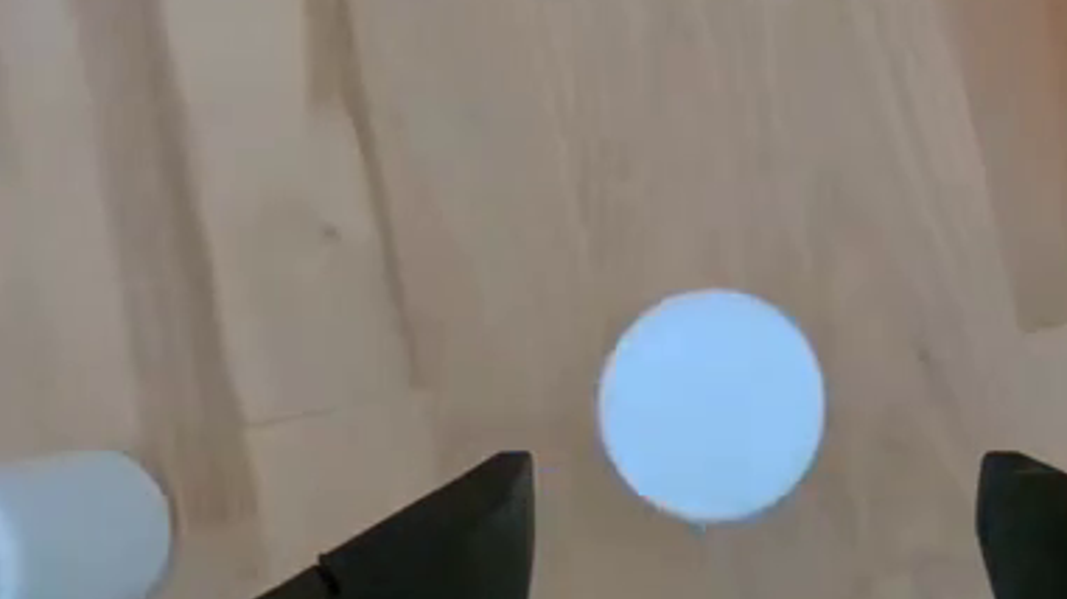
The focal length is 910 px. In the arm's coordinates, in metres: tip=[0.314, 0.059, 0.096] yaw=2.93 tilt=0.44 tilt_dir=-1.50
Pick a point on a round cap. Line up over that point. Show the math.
Round cap: at (712, 373)
Going straight down, the gripper lands at: (755, 459)
Offset right in the image ≈ -0.007 m
Offset up in the image ≈ 0.014 m
Image right, in the arm's axes = (cos(yaw), sin(yaw)) = (cos(2.93), sin(2.93)) = (-0.978, 0.210)
Image up, in the arm's axes = (-sin(yaw), cos(yaw)) = (-0.210, -0.978)
Move = offset right * image right + offset up * image up = -0.007 * (-0.978, 0.210) + 0.014 * (-0.210, -0.978) = (0.004, -0.015) m
New position = tip + move = (0.314, 0.059) + (0.004, -0.015) = (0.318, 0.044) m
Length of the move = sqrt(0.004^2 + (-0.015)^2) = 0.016 m
Already lined up (within 0.02 m)? 0.016 < 0.02, so yes
